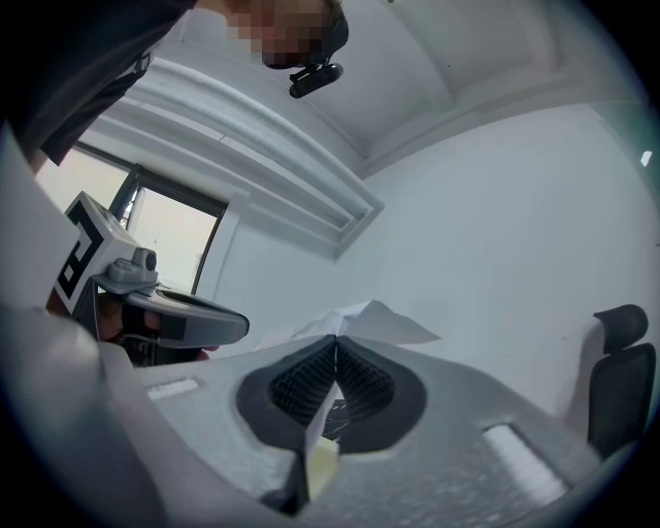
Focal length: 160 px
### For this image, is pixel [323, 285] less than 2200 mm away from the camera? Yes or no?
Yes

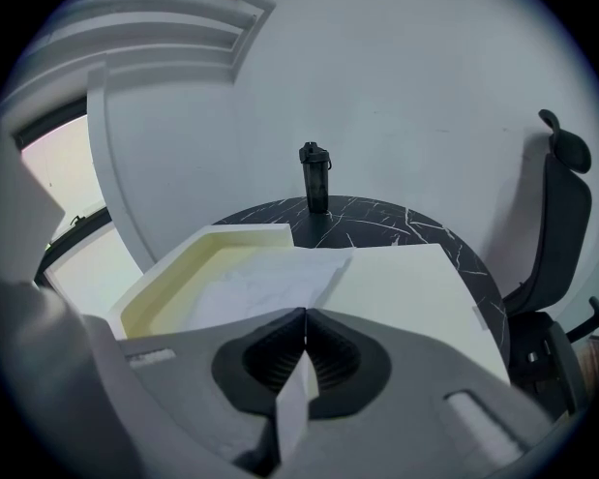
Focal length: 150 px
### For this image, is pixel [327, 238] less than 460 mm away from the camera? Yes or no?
Yes

